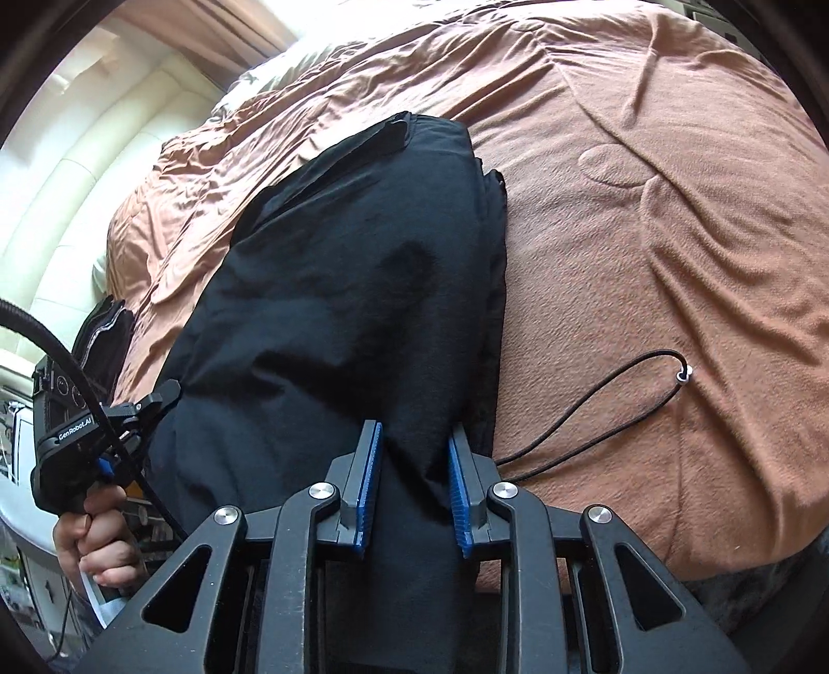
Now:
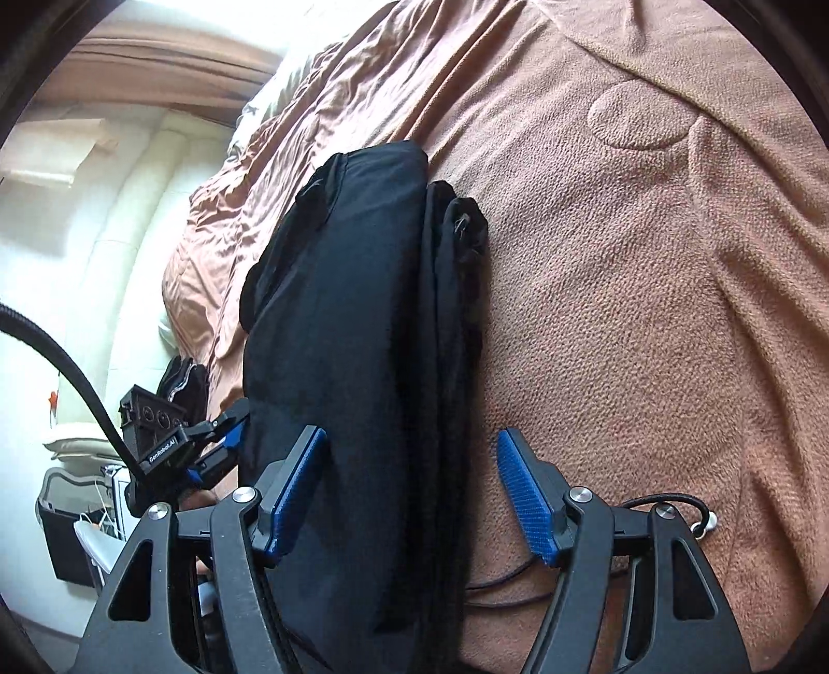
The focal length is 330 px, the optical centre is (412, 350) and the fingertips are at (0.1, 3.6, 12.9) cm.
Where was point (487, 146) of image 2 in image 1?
[499, 159]
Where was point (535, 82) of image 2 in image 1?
[545, 127]
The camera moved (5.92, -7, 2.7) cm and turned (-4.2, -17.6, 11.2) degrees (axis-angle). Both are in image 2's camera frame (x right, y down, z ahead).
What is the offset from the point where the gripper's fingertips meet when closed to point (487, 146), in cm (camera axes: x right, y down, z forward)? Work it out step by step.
In image 1: (499, 159)
Lens distortion: noticeable, but triangulation still works here
With the camera's turn undone = (499, 159) rotated by (4.2, 17.6, -11.2) degrees = (577, 71)
Parallax in x = 577 − 487 = 90 px
Pixels from centre = 577 − 412 = 165 px
Depth = (focal length × move right − pixels from centre × move ahead) ÷ parallax = (330 × 5.92 − 165 × 2.7) ÷ 90 = (1953.6 − 445.5) ÷ 90 = 1508.1 ÷ 90 = 16.8 cm
Right of the camera ≈ 4.5 cm
Down from the camera ≈ -12.4 cm
Offset = (right, down, depth) − fingertips = (4.5, -12.4, 16.8) − (0.1, 3.6, 12.9) = (4.4, -16.0, 3.9) cm
Would closing now pinch that exact spot? no
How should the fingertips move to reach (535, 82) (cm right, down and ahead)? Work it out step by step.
In image 1: (545, 127)
Lens distortion: noticeable, but triangulation still works here
With the camera's turn undone = (545, 127) rotated by (4.2, 17.6, -11.2) degrees = (632, 5)
Parallax in x = 632 − 535 = 97 px
Pixels from centre = 632 − 412 = 220 px
Depth = (focal length × move right − pixels from centre × move ahead) ÷ parallax = (330 × 5.92 − 220 × 2.7) ÷ 97 = (1953.6 − 594) ÷ 97 = 1359.6 ÷ 97 = 14.0 cm
Right of the camera ≈ 7.5 cm
Down from the camera ≈ -16.5 cm
Offset = (right, down, depth) − fingertips = (7.5, -16.5, 14.0) − (0.1, 3.6, 12.9) = (7.4, -20.1, 1.1) cm
Would closing now pinch that exact spot? no
